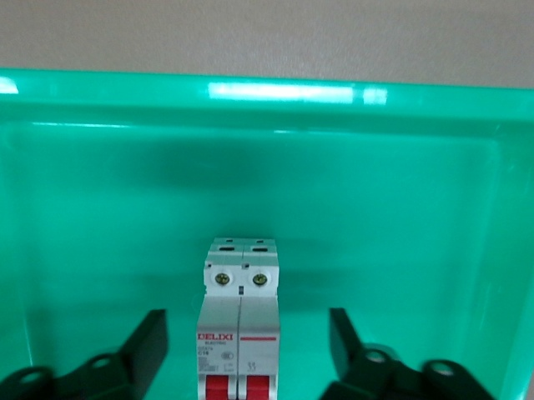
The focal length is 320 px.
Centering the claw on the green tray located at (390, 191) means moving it 8.2 centimetres right and 6.2 centimetres up.
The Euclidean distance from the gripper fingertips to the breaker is 2.7 centimetres.
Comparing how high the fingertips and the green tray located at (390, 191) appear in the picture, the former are lower.
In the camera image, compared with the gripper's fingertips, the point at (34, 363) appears lower.
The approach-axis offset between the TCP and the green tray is 3.1 centimetres.
